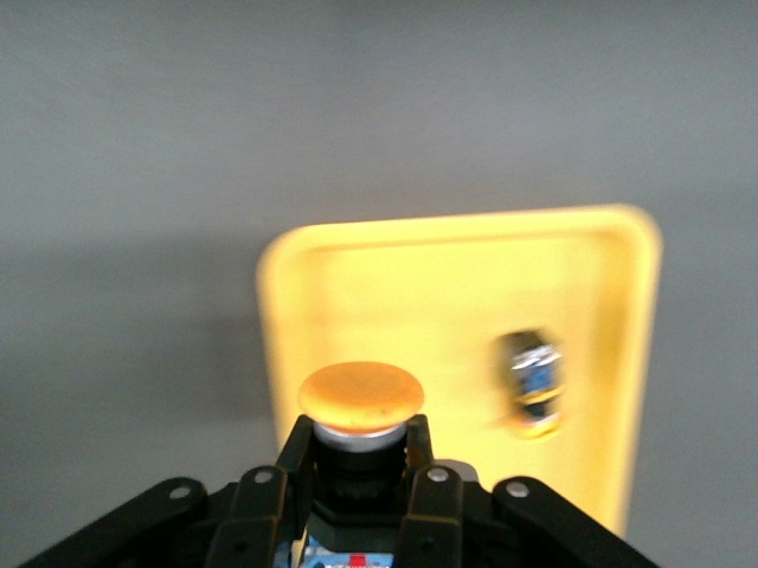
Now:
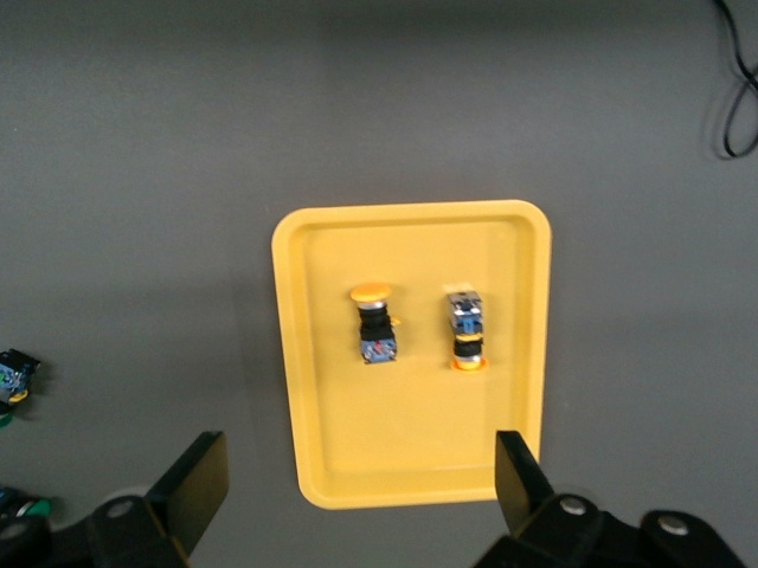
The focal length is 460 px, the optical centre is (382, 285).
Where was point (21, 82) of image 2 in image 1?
out of view
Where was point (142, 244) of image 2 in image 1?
[77, 271]
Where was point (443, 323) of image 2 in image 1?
[498, 370]
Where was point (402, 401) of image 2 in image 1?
hidden
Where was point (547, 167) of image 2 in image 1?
[653, 158]
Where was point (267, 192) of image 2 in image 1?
[254, 196]
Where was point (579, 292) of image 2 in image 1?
[679, 327]
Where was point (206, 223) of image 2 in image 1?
[168, 240]
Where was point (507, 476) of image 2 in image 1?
on the gripper
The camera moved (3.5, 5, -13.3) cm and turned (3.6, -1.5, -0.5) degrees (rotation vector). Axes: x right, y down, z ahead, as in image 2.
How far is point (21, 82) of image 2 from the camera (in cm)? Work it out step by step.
Same point in image 1: out of view, so can't triangulate
Depth by eye ~ 41.6 cm
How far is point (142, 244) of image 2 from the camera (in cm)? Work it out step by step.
Same point in image 1: (77, 271)
Lens distortion: small
With the camera's turn undone = (77, 271) rotated by (-3.6, 1.5, 0.5) degrees = (94, 297)
Disparity in y = 297 - 244 = 53 px
Pixels from centre = 297 - 285 = 12 px
Depth = (focal length * move down - pixels from centre * move ahead) / disparity = (460 * 5 - 12 * (-13.3)) / 53 = (2300 - (-159.6)) / 53 = 2459.6 / 53 = 46.4 cm
